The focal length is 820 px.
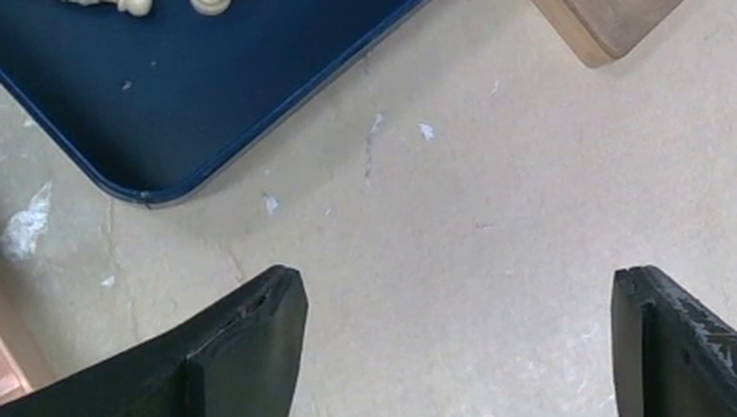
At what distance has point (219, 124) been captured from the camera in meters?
0.33

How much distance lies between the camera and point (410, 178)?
348mm

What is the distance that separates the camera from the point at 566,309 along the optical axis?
360 mm

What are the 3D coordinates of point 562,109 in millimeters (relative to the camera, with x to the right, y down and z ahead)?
(89, -45, 363)

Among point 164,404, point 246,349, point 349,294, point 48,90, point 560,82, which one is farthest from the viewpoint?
point 560,82

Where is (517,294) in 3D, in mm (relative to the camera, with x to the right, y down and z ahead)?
(65, 37, 356)

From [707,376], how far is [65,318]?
27.4 centimetres

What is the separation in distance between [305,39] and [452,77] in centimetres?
6.4

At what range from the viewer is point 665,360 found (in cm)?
11.0

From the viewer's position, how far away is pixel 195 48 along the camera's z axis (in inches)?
13.02

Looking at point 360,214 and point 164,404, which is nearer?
point 164,404

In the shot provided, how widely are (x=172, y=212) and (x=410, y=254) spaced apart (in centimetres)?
9.5

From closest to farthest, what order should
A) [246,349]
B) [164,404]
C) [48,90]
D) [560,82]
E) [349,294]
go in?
[164,404] < [246,349] < [48,90] < [349,294] < [560,82]

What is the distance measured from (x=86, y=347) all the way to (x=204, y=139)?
8.6 cm

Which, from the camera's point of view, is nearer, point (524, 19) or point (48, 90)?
point (48, 90)

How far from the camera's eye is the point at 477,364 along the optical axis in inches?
13.83

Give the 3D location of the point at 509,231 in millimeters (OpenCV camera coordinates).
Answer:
(62, 10, 356)

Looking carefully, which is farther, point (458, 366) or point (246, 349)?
point (458, 366)

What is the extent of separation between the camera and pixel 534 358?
35.6cm

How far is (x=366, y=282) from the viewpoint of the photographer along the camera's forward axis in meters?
0.34

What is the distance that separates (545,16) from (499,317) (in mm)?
136

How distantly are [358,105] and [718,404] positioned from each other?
272 millimetres

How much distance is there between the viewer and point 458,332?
35.0cm
